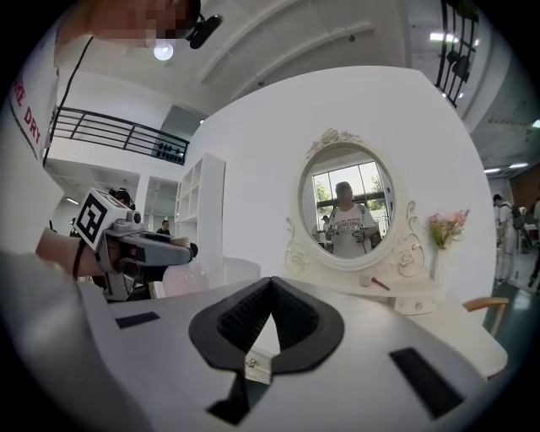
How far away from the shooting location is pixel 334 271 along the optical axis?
53.4 cm

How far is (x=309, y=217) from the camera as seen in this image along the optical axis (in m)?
0.677

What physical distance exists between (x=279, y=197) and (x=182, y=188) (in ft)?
4.828

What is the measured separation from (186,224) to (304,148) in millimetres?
1616

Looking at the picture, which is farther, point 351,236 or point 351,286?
point 351,236

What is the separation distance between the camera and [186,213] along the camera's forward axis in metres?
1.484

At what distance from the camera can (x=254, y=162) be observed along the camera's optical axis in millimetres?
1009

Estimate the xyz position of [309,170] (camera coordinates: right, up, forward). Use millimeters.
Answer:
(220, 254, 704)

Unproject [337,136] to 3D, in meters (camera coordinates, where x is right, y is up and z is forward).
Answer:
(0.342, 0.408, 0.560)

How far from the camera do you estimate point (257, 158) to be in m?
0.989

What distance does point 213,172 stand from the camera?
121.7cm

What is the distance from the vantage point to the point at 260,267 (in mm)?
860

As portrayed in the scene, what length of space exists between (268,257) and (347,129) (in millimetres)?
888

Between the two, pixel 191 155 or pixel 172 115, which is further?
pixel 172 115

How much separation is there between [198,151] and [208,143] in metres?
0.511

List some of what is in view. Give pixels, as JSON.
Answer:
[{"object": "oval mirror", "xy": [346, 207]}]

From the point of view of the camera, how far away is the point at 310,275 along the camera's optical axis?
604 mm
